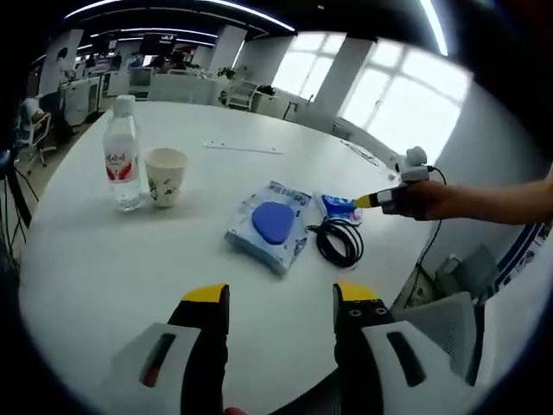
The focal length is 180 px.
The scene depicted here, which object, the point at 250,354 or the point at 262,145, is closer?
the point at 250,354

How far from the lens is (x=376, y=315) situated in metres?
0.07

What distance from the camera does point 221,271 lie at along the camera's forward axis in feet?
0.73

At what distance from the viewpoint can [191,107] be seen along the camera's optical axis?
749 millimetres

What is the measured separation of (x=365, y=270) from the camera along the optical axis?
32.8cm

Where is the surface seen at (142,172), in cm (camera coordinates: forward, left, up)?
(29.2, 28.9, 6.9)

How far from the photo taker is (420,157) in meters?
0.27

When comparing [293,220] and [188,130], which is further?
[188,130]

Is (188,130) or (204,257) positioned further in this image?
(188,130)

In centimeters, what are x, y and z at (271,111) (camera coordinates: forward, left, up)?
(316.9, 19.7, 179.2)

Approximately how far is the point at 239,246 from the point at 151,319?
6.59 inches

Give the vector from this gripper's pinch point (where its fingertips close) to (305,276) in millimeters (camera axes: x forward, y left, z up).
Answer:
(144, -39, -59)

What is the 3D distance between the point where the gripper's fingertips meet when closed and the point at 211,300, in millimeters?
53

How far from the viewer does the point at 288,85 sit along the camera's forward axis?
138.23 inches

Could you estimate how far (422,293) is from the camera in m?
1.45

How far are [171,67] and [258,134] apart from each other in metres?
2.27

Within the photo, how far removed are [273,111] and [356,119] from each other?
1.57m

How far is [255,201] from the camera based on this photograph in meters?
0.34

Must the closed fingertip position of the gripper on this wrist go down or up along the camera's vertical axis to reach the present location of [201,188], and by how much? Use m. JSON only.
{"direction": "up", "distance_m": 0.085}

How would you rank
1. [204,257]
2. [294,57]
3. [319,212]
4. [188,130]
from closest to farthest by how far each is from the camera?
[204,257]
[319,212]
[188,130]
[294,57]

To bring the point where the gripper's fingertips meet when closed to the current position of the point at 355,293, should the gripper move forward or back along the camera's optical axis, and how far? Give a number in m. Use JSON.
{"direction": "back", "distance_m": 0.032}

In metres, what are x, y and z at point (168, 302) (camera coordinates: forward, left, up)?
(0.157, 0.130, -0.110)

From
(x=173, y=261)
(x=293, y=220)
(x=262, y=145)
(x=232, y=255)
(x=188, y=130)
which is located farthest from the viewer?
(x=262, y=145)

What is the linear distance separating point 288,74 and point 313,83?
0.92 m

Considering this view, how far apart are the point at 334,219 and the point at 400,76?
282.5 cm

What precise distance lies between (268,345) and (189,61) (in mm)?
6679

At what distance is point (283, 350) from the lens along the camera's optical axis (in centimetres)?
16.6
